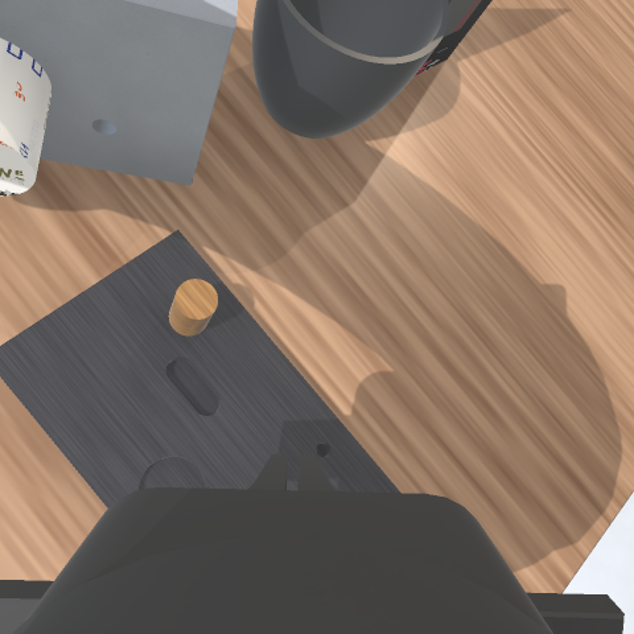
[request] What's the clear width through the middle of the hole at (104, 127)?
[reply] 0.01 m.
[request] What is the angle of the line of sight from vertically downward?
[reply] 27°.
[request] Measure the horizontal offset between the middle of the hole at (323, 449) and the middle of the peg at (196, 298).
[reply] 0.08 m.
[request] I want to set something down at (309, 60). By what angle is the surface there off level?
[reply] 88°.
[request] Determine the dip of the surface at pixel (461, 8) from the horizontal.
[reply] 90°.
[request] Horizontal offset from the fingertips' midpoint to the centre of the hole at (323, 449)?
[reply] 0.04 m.
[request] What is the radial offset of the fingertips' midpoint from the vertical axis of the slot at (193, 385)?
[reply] 0.04 m.
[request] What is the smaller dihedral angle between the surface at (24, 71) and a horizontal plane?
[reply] 45°.
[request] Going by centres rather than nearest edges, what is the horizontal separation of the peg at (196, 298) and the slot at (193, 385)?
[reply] 0.03 m.
